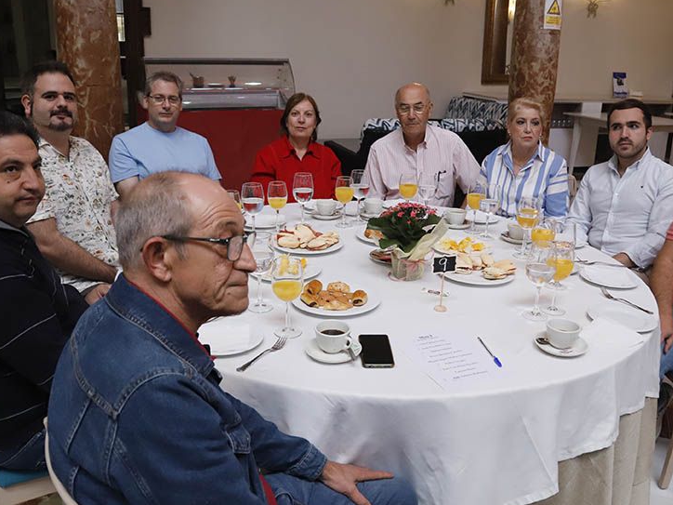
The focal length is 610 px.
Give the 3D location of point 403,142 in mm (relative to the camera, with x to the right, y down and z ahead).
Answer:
(386, -628, 3441)

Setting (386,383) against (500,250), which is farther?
(500,250)

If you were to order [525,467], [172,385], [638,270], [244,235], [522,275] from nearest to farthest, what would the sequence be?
[172,385]
[244,235]
[525,467]
[522,275]
[638,270]

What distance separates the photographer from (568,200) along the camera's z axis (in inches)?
123

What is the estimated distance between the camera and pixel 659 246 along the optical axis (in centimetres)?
272

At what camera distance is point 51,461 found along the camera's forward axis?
101 centimetres

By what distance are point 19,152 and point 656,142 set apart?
801 cm

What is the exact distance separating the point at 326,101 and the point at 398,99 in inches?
153

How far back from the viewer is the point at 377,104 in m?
7.29

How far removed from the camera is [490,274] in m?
1.96

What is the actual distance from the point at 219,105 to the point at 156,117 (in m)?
2.32

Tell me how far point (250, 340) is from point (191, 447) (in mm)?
615

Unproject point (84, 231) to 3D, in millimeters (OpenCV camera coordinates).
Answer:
(-1021, -88, 2508)

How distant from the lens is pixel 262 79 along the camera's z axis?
5.59 metres

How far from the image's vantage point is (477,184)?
2.75 meters

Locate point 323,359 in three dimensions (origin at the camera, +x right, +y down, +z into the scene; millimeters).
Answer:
(-31, 254, 1450)

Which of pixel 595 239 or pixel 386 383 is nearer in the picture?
pixel 386 383

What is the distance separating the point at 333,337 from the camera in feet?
4.76

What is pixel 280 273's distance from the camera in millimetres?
1651

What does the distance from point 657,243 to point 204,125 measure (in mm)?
3725

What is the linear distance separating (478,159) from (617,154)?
2435mm

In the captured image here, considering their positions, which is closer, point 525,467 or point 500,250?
point 525,467

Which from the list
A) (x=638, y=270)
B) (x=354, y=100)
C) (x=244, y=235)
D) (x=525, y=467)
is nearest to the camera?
(x=244, y=235)
